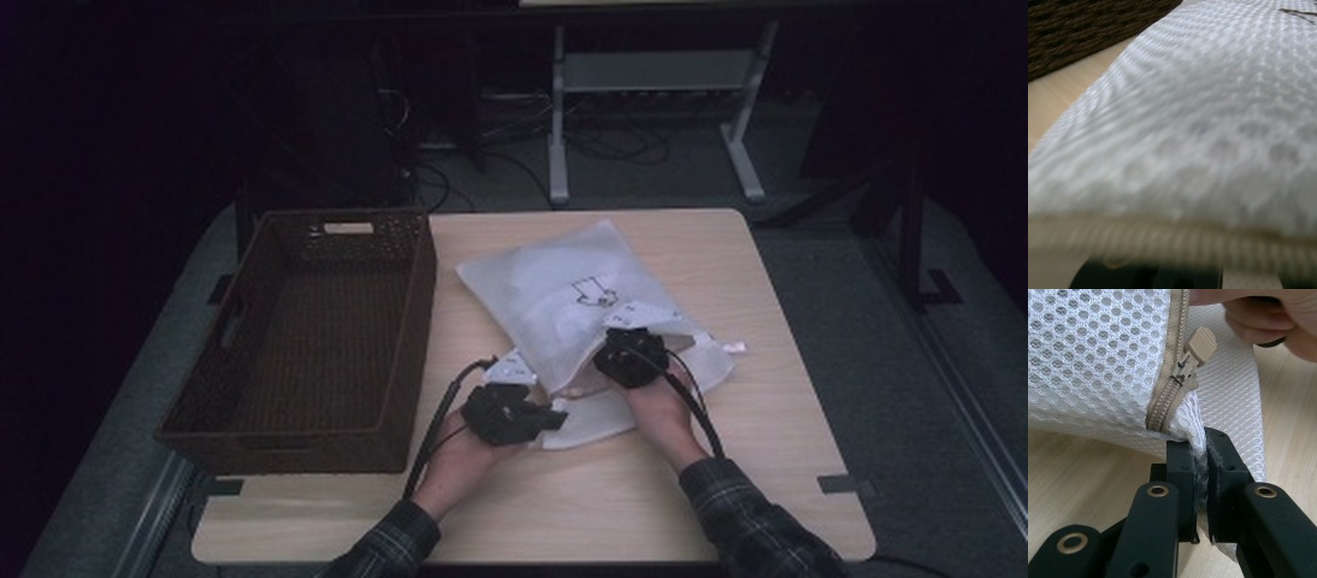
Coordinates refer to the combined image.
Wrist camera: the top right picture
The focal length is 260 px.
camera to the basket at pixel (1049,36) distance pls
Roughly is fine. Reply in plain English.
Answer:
About 10 inches from the camera.
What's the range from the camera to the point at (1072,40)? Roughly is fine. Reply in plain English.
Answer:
The camera is 11 inches from the point at (1072,40).
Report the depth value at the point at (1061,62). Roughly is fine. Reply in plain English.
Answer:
About 11 inches.
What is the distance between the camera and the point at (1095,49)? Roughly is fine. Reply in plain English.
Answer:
It's roughly 11 inches from the lens.
